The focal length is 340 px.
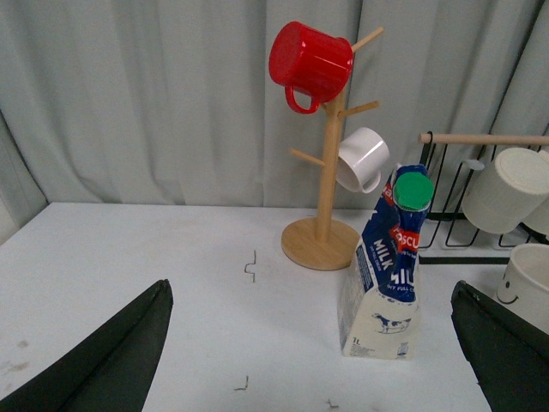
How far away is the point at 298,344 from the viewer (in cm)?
38.6

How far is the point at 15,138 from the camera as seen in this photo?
548 mm

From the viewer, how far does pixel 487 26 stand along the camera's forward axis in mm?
435

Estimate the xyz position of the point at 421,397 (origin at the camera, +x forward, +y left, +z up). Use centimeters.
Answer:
(33.4, -14.5, -18.3)

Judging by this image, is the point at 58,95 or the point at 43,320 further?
the point at 58,95

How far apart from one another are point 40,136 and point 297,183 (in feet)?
1.378

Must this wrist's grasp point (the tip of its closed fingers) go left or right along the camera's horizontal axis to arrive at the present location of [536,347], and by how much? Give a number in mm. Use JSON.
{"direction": "right", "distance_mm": 47}

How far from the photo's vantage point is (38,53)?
18.61 inches

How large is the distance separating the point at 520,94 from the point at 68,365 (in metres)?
0.599

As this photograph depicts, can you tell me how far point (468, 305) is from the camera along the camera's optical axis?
9.2 centimetres

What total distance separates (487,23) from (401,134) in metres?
0.172

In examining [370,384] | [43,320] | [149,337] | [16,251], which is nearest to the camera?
[149,337]

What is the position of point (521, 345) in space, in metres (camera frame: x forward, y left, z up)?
(0.075, -0.054, -0.030)

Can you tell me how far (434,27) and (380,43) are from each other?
0.073m

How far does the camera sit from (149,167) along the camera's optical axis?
22.86 inches

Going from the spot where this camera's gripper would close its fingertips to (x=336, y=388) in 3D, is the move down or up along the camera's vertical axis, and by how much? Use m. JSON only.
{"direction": "down", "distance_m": 0.156}

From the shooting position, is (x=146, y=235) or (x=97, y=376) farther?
(x=146, y=235)

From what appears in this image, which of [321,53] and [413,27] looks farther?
[413,27]

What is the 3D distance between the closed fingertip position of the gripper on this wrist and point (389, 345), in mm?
292

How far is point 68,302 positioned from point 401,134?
52.9 centimetres

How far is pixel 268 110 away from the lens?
504 millimetres

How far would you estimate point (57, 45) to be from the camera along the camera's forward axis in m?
0.469

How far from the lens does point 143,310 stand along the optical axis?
0.272ft

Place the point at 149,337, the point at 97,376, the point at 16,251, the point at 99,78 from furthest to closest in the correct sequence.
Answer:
the point at 16,251 → the point at 99,78 → the point at 149,337 → the point at 97,376

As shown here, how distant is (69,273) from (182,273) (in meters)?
0.163

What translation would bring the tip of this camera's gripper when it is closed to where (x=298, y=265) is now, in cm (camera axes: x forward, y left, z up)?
(39.9, -2.5, -5.7)

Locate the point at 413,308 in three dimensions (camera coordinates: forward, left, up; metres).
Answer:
(0.303, -0.123, -0.086)
